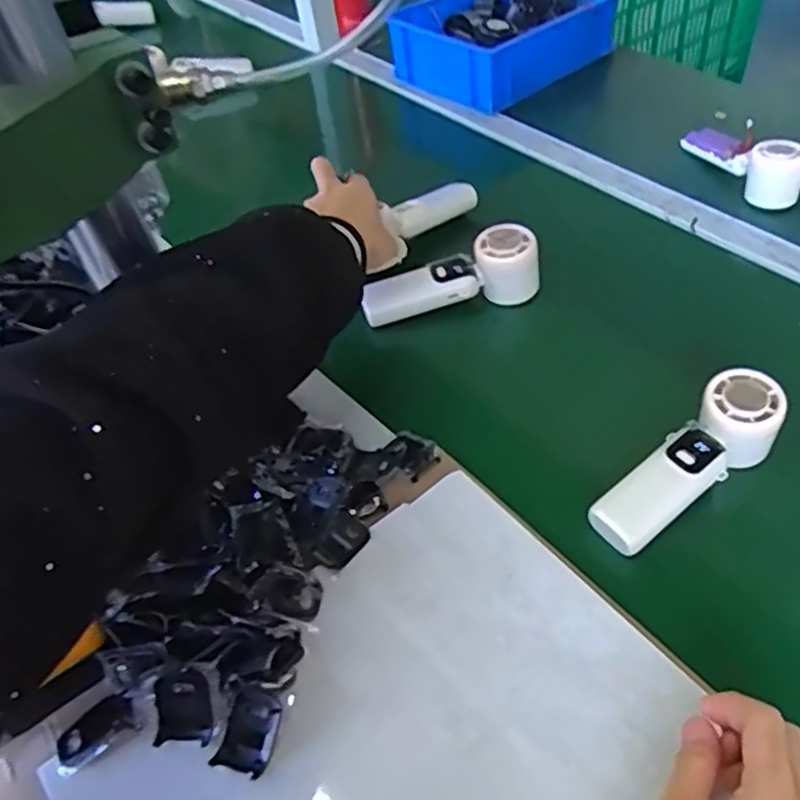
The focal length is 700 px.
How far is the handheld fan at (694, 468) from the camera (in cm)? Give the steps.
Edge pixels: (775, 379), (615, 551)
True span ≈ 16.7 cm
Span in pixels = √((775 - 615)² + (551 - 379)²) = 235 px
Distance from the camera = focal length · true span / span in pixels = 700 · 16.7 / 235 = 49.7 cm
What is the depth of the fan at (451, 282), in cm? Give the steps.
Edge pixels: (364, 287), (539, 259)
True span ≈ 16.6 cm
Span in pixels = √((539 - 364)² + (287 - 259)²) = 177 px
Distance from the camera = focal length · true span / span in pixels = 700 · 16.6 / 177 = 65.6 cm
